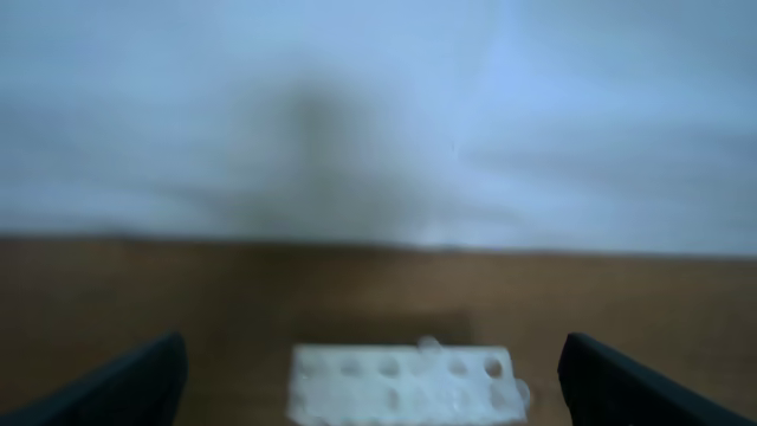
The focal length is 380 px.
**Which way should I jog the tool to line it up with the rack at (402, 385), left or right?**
right

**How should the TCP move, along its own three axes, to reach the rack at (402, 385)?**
right by 2.1 cm, down by 18.4 cm and forward by 14.3 cm

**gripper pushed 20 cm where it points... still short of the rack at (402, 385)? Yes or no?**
no

